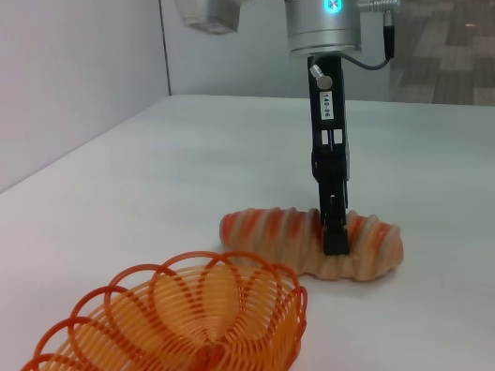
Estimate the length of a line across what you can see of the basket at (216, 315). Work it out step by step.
Real span ≈ 12.9 cm
Edges: (72, 311), (305, 311)
Span in pixels = 305 - 72 = 233 px
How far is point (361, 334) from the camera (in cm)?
36.5
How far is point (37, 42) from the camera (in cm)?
62.9
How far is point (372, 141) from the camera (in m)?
0.691
